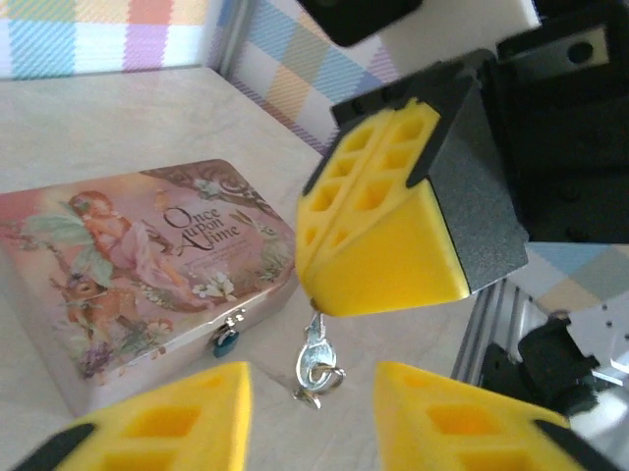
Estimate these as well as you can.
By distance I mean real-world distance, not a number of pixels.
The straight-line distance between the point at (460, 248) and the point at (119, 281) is 11 in.
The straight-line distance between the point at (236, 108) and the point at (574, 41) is 28 in.
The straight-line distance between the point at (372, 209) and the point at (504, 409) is 2 in.
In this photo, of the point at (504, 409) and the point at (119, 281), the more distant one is the point at (119, 281).
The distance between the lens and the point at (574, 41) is 4 in.
